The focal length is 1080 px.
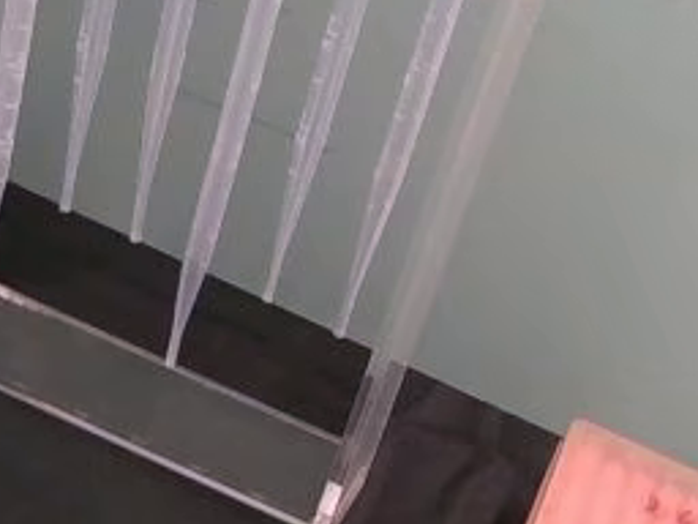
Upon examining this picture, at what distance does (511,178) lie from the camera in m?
0.684

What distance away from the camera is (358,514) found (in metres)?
0.336

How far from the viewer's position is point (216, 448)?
0.341 meters

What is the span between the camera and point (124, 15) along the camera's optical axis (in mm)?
764

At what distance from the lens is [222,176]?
1.057 ft

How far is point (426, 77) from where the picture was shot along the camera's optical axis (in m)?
0.274

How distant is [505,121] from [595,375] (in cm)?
18.4

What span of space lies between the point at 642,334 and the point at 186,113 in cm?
35.3

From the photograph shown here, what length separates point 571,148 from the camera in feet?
2.176

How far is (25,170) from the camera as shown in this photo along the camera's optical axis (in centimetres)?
84.8

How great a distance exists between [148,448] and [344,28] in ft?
0.469

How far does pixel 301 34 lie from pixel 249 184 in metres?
0.119

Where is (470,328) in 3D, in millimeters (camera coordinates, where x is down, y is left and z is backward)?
(47, -84, -740)

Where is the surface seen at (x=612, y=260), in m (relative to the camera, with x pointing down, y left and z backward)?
(0.000, -0.169, -0.682)

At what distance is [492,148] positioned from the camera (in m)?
0.683

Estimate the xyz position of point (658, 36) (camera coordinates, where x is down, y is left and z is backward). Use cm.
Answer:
(-13.0, -17.9, -62.1)
